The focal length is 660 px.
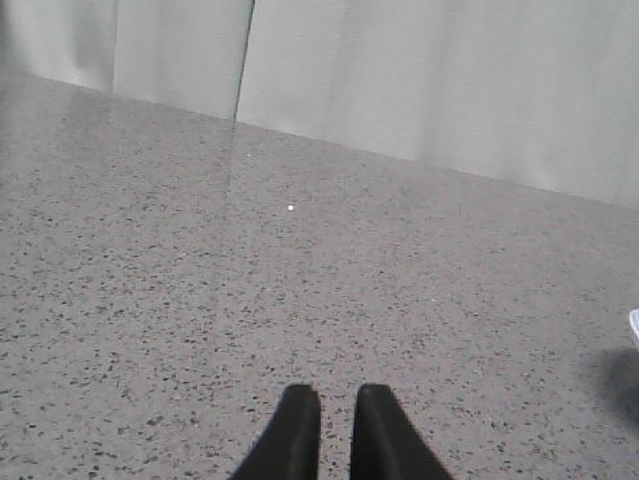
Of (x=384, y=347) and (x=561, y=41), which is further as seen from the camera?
(x=561, y=41)

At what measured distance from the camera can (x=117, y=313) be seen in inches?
11.80

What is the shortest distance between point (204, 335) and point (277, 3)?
395 millimetres

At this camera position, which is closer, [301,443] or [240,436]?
[301,443]

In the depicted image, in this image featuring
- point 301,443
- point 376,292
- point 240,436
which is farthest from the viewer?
point 376,292

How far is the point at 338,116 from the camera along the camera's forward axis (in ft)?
2.06

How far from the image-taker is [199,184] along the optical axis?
469 mm

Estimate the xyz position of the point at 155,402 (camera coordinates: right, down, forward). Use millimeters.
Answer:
(-61, 60, 249)

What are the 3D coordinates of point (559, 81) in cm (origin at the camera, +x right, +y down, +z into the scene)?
(21.6, -14.3, 59.5)

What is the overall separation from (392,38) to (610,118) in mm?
211

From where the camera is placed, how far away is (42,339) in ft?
0.89

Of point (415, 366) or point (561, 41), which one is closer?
point (415, 366)

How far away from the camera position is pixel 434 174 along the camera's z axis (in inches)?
23.91

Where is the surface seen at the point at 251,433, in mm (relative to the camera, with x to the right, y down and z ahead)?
(-25, 71, 242)

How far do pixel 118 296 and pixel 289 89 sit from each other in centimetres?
35.9

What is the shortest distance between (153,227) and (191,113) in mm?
279

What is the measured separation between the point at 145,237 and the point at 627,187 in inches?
18.20

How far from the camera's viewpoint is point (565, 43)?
58.2 centimetres

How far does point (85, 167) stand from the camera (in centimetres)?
45.8

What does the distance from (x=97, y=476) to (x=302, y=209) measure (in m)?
0.28

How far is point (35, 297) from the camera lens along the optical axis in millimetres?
299

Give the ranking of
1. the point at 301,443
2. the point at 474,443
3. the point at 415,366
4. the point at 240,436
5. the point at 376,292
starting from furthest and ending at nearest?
1. the point at 376,292
2. the point at 415,366
3. the point at 474,443
4. the point at 240,436
5. the point at 301,443

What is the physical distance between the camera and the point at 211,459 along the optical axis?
0.747 feet
